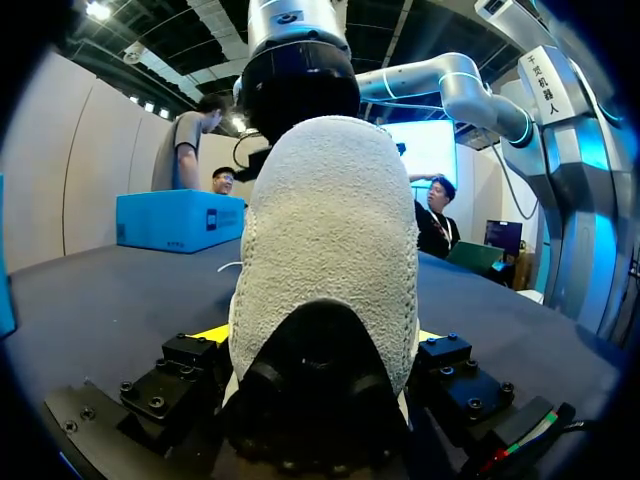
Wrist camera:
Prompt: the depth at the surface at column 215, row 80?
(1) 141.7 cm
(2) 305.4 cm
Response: (2)

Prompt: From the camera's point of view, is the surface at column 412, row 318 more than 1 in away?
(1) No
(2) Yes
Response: (2)

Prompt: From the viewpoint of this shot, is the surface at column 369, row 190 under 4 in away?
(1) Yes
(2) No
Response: (1)

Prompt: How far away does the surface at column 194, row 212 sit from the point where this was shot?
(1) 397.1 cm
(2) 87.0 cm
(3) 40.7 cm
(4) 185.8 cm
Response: (3)

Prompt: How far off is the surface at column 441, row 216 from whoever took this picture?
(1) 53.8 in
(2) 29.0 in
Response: (1)

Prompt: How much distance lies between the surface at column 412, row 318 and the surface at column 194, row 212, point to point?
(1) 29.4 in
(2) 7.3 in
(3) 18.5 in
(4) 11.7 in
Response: (3)

